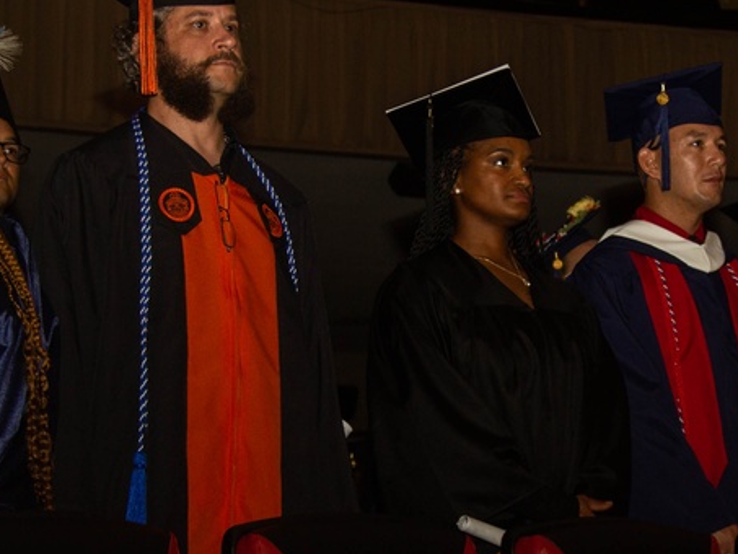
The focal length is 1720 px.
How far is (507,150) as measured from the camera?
3.94m

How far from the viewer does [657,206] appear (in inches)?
165

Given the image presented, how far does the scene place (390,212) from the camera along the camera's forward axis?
36.9 ft

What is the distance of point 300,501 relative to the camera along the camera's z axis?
10.4 feet

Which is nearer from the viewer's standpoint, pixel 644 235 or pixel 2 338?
pixel 2 338

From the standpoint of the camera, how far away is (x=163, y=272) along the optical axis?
127 inches

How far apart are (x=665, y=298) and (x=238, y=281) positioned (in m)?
1.19

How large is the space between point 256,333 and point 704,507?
1.15 meters

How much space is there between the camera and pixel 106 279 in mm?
3187

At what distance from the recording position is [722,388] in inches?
155

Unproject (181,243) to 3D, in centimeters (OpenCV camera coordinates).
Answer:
(-36, -6, 326)

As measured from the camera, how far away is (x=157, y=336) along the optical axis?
10.4 feet

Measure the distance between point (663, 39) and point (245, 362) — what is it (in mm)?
8281

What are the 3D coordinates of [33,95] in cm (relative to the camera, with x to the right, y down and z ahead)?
(-186, -101, 954)

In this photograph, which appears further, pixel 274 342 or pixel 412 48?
pixel 412 48

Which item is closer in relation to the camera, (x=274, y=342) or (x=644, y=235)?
(x=274, y=342)

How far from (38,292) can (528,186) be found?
1.32 meters

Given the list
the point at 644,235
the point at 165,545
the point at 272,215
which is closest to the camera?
the point at 165,545

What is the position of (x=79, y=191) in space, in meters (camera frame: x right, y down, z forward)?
(-0.54, -0.16, 3.23)

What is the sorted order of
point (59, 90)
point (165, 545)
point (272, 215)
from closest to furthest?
point (165, 545)
point (272, 215)
point (59, 90)

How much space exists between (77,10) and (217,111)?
21.7 feet

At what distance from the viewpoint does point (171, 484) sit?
3.08 metres

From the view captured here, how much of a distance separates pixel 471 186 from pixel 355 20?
6667mm
